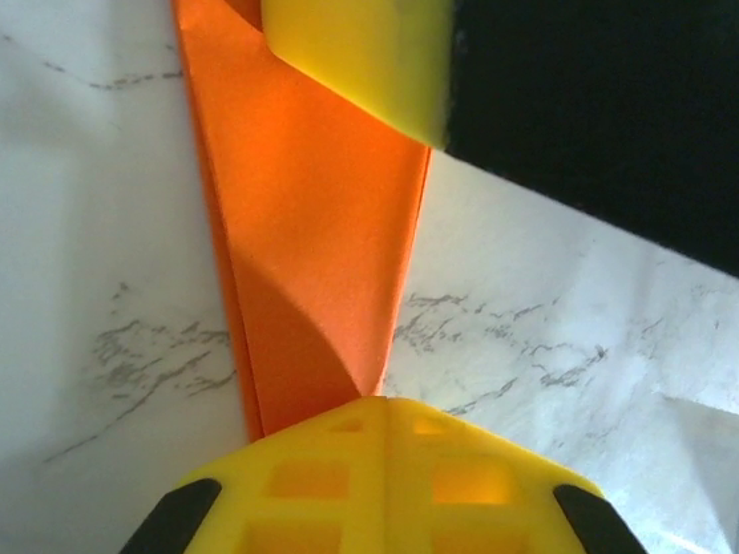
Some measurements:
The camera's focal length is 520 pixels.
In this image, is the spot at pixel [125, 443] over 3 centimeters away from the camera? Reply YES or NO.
YES
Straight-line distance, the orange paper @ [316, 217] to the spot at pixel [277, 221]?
0.7 centimeters
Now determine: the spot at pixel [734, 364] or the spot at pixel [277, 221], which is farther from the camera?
The spot at pixel [734, 364]
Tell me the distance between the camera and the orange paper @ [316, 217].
8.1 centimeters
